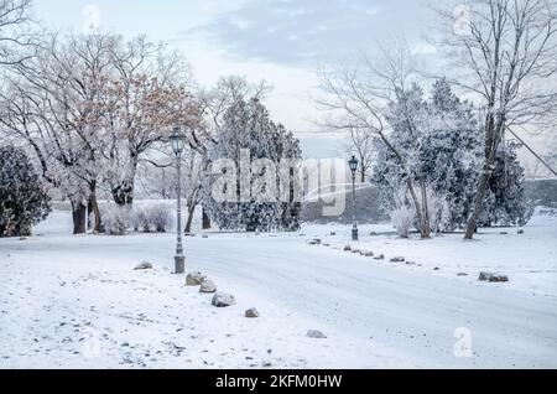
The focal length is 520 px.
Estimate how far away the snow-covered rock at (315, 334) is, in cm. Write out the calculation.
Edge pixels: (306, 334), (326, 336)
True size: about 30.9 cm
Apparent size = sqrt((326 - 306)^2 + (336 - 334)^2) = 20 px
Distance = focal length * true size / apparent size = 520 * 30.9 / 20 = 803.4 cm
